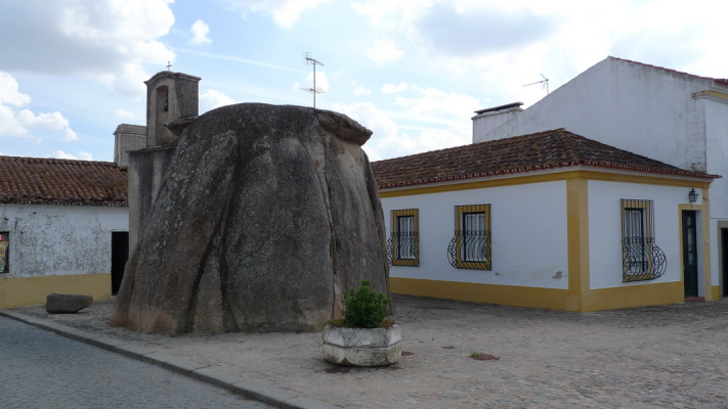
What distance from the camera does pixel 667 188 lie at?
14418 mm

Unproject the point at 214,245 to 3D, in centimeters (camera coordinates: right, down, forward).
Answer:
(-245, 68, 951)

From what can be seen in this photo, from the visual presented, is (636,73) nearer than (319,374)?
No

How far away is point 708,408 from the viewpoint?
17.0 ft

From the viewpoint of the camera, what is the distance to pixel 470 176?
48.0ft

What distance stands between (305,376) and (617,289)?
29.9 ft

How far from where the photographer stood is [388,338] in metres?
6.87

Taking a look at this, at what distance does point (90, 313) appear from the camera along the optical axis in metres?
13.2

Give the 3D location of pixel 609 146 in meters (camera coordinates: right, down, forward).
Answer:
(6.65, -1.56, 15.95)

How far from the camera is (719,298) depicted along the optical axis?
50.8ft

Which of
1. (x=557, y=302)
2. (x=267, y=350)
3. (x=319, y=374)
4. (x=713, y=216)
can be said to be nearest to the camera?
(x=319, y=374)

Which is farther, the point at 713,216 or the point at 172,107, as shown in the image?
the point at 713,216

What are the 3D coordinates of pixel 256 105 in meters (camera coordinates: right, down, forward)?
(-1.92, -1.77, 10.42)

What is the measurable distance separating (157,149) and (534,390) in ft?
32.7

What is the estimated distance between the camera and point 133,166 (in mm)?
13486

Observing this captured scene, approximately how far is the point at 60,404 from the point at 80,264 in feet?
39.7

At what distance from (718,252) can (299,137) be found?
39.6 ft

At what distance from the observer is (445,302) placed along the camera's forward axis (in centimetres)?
1463

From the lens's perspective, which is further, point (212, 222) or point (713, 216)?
point (713, 216)

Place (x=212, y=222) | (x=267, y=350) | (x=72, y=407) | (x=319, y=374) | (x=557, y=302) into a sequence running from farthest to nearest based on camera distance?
(x=557, y=302) → (x=212, y=222) → (x=267, y=350) → (x=319, y=374) → (x=72, y=407)

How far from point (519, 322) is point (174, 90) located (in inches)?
348

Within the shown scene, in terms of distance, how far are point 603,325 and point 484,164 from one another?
593 cm

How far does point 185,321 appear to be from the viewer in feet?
30.3
